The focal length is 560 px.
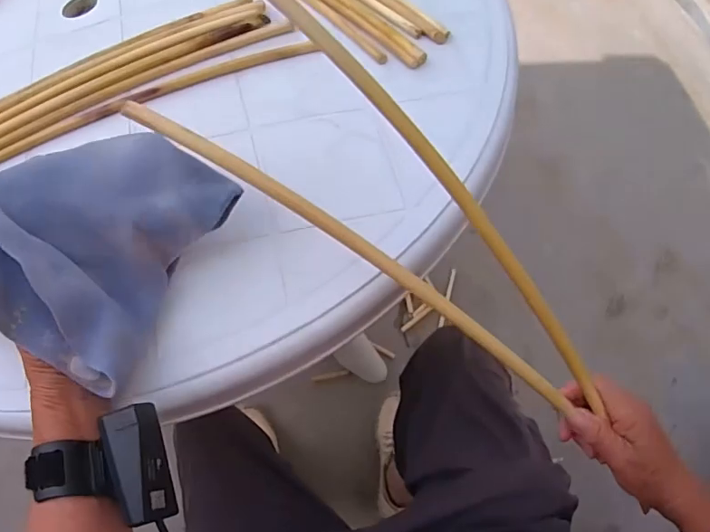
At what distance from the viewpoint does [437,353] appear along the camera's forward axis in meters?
0.676

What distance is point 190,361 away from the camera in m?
0.362

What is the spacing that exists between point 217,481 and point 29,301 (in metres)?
0.341

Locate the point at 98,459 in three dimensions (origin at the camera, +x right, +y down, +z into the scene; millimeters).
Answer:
(-151, 116, 294)

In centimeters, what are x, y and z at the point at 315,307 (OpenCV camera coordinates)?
(-2.8, 2.8, 38.3)

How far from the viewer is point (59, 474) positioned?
277 millimetres

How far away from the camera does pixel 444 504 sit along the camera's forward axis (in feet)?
1.650

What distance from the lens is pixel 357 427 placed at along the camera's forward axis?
1.012m

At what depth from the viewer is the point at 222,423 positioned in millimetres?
594

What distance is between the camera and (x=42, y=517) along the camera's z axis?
26.4 centimetres

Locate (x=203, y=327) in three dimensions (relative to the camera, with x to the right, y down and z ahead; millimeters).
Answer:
(-105, 42, 376)

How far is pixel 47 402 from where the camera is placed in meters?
0.303

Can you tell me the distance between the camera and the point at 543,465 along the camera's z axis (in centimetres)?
53.2
